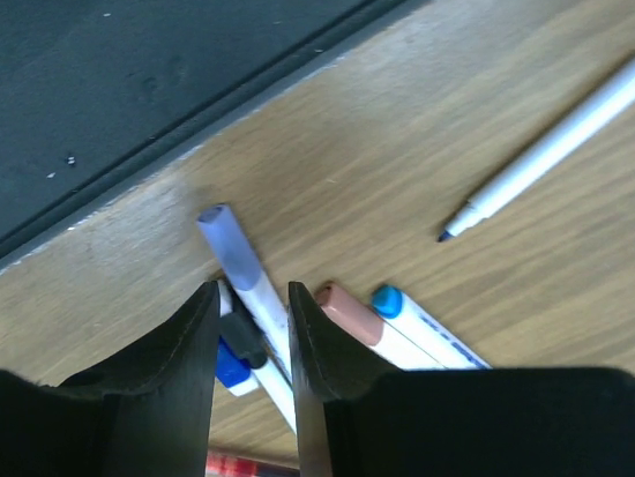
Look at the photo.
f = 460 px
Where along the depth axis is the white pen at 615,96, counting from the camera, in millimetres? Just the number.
140

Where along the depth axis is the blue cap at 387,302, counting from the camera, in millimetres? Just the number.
175

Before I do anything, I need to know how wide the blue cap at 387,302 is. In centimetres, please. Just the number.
1

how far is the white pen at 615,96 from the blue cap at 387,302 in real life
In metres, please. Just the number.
0.10

